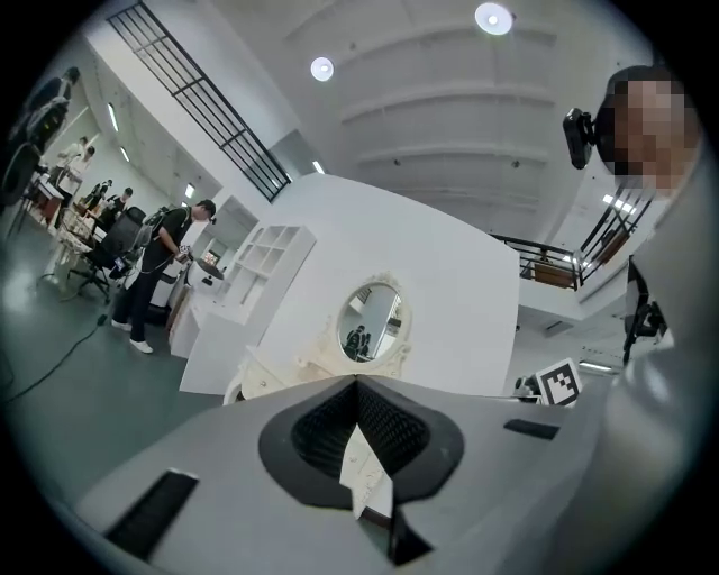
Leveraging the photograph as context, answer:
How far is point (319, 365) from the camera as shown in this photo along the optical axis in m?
1.006

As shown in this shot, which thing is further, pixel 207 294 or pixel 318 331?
pixel 207 294

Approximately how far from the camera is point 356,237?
1591 millimetres

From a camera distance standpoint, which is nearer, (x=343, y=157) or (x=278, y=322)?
(x=278, y=322)

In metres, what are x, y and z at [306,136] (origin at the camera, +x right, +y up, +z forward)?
(-1.301, 3.687, 3.192)

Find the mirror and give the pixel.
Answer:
(369, 322)

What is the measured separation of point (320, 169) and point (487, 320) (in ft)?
18.471

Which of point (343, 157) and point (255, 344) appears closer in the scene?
point (255, 344)

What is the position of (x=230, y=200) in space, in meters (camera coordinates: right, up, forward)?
(-2.474, 1.691, 2.580)

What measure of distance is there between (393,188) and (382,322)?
5.137 metres

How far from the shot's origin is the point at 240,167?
2433 millimetres

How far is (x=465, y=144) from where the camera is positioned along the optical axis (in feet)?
9.520

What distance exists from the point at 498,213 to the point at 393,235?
5.029m

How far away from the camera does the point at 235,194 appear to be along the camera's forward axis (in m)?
2.439

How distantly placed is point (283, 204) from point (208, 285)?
188.7 cm

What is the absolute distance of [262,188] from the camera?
3001 mm

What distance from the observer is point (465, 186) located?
388.7cm

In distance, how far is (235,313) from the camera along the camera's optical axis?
146.2 centimetres
